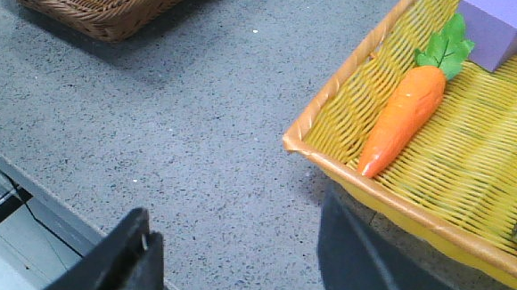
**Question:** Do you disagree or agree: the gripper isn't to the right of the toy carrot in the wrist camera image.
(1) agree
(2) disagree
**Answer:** 1

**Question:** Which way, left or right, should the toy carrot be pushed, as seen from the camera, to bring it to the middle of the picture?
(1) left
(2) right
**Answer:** 1

